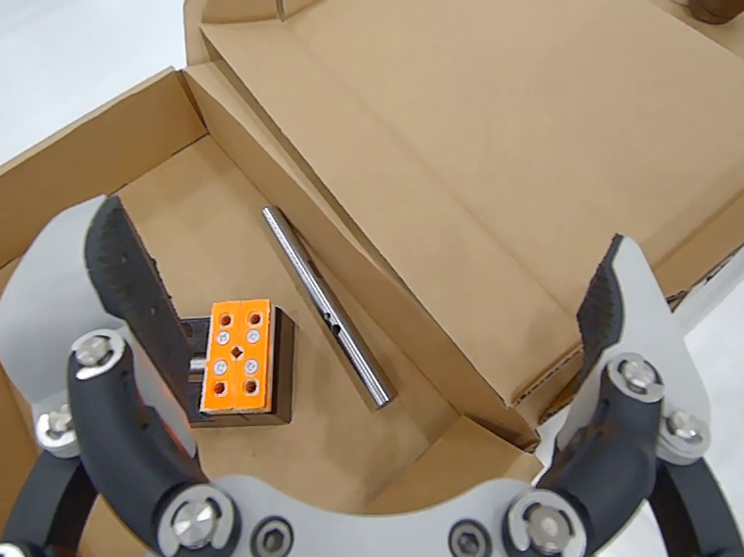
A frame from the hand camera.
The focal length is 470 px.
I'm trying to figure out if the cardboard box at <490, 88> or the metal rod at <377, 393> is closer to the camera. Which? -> metal rod
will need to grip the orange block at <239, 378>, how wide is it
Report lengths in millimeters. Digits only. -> 33
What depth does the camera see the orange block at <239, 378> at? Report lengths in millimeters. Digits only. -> 232
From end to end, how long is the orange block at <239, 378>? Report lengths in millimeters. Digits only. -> 55
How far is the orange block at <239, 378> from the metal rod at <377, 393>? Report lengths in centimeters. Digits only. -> 7.7
